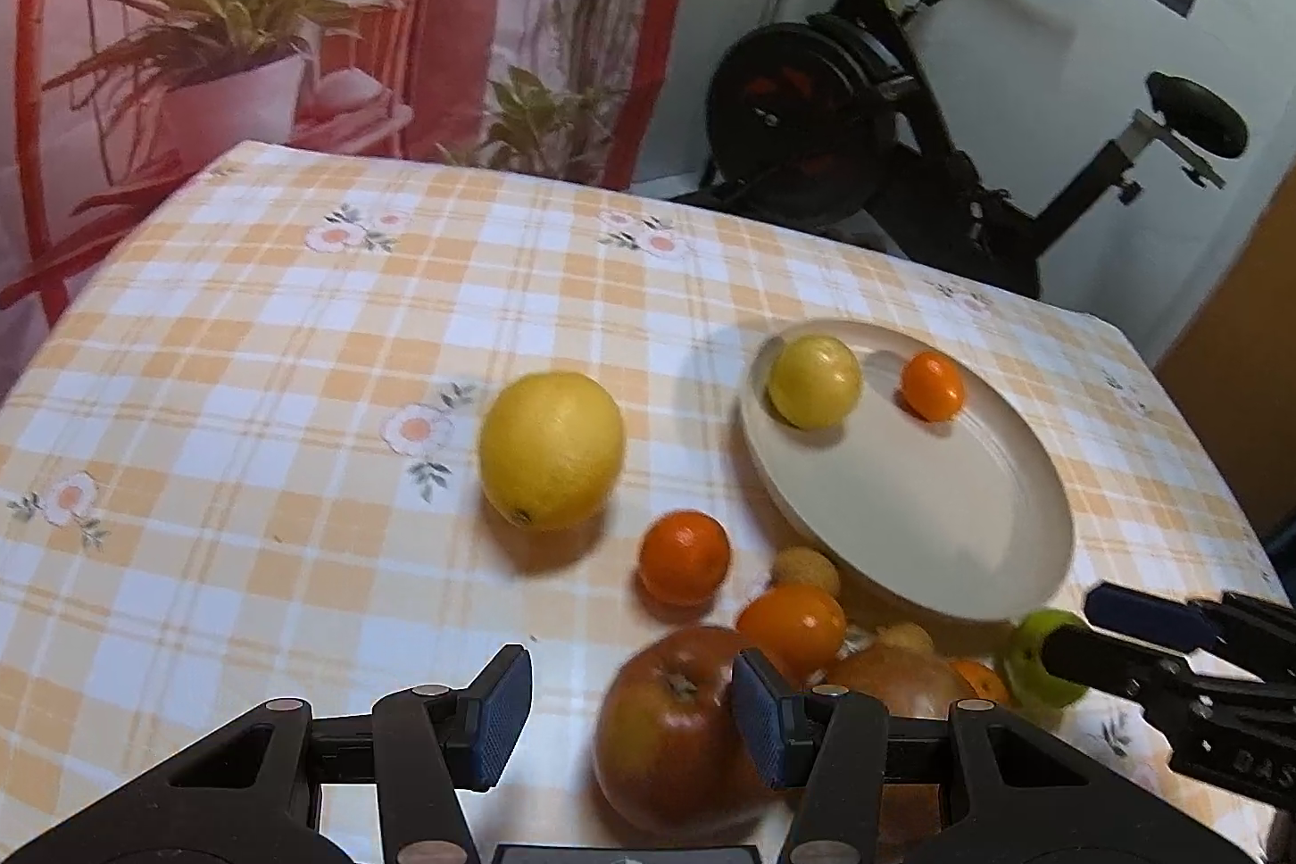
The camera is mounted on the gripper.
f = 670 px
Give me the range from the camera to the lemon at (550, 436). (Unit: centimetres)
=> 23.1
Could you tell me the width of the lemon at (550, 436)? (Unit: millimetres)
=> 53
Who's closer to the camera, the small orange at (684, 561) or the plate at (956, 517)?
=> small orange
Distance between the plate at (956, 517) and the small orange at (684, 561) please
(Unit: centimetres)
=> 16.9
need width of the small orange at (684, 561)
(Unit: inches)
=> 1.3
